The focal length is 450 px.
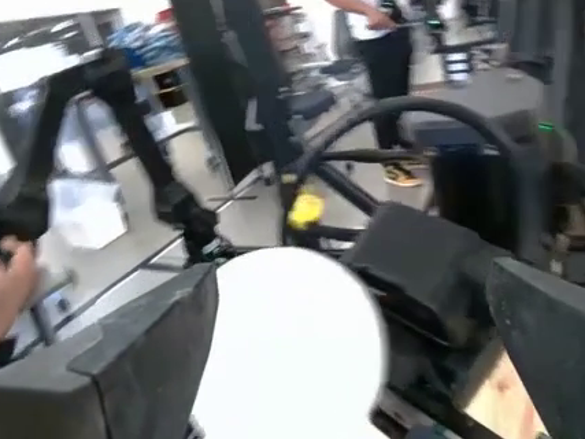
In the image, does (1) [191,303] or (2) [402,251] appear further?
(2) [402,251]

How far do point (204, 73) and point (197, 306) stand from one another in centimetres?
380.9

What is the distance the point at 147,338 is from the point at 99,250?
3.856 meters

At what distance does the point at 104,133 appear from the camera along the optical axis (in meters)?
3.861

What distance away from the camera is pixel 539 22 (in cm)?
32.3

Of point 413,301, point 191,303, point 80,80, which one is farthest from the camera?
point 80,80

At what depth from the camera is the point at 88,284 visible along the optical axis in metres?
3.036

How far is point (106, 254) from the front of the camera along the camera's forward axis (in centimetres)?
350.5

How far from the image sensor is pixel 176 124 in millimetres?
4663

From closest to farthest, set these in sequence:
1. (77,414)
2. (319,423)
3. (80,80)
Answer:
(77,414), (319,423), (80,80)

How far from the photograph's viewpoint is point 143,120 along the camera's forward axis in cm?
73.7

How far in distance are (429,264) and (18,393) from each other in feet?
0.484

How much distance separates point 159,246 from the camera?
11.082ft

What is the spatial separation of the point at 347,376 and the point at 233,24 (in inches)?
22.39

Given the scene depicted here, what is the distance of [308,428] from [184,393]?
0.055 metres

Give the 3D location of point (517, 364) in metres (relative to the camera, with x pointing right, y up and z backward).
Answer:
(0.048, -0.031, -0.093)

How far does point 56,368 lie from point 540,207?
0.653ft

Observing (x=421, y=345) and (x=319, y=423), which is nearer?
(x=319, y=423)

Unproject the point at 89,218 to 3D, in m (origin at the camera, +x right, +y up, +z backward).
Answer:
(-1.652, 0.007, -3.655)

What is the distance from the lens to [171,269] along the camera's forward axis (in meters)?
2.930

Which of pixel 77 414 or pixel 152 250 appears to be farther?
pixel 152 250

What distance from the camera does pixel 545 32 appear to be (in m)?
0.319

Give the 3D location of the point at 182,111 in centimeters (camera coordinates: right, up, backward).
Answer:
(-115.0, 113.2, -466.2)
